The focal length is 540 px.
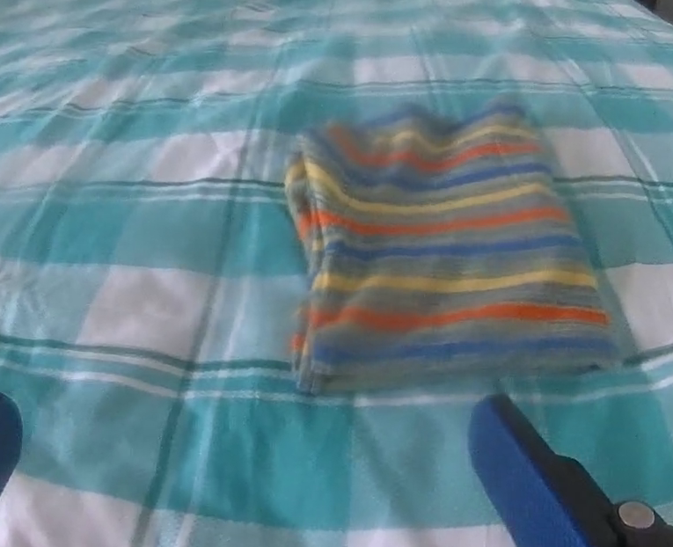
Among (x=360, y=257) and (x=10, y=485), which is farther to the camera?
(x=360, y=257)

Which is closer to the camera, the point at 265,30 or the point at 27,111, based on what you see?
the point at 27,111

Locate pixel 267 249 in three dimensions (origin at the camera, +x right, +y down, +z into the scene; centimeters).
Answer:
(-4.6, -1.6, 36.3)

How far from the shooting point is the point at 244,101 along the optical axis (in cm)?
50.8

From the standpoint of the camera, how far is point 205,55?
64.3 centimetres

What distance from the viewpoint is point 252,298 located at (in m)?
0.33

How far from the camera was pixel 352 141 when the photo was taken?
426mm

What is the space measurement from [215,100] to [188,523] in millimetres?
428

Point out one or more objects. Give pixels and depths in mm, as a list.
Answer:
- bedspread [117,154]: 456 mm
- striped garment [447,252]: 329 mm

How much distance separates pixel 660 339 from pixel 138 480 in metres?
0.30

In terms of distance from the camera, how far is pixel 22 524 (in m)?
0.21

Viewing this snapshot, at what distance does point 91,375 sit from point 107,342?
0.085ft

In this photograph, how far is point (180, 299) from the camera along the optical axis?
331 millimetres

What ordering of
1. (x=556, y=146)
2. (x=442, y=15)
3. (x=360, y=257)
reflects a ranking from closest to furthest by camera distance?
(x=360, y=257) < (x=556, y=146) < (x=442, y=15)

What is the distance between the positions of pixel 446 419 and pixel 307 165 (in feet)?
0.70

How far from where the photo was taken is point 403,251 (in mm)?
331

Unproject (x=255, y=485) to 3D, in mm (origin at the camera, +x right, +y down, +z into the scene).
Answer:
(-35, 100, 239)

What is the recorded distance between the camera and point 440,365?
0.28m
